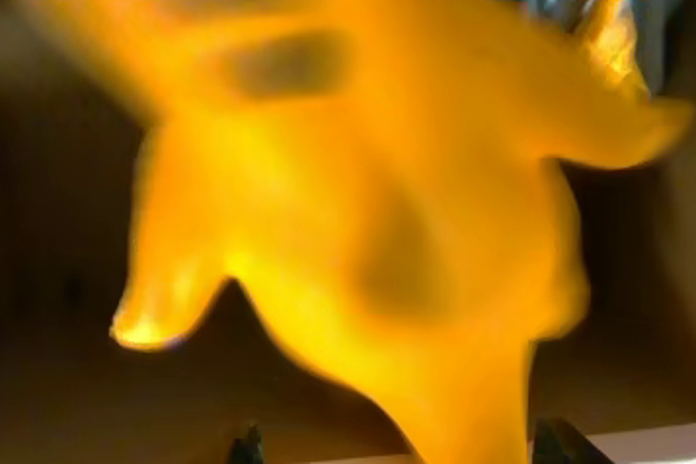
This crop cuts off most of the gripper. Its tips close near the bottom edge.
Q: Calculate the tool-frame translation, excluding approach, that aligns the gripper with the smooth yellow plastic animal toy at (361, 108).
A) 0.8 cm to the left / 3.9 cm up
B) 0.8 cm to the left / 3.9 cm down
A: A
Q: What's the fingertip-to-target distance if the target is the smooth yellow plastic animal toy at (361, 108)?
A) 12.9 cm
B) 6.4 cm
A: B
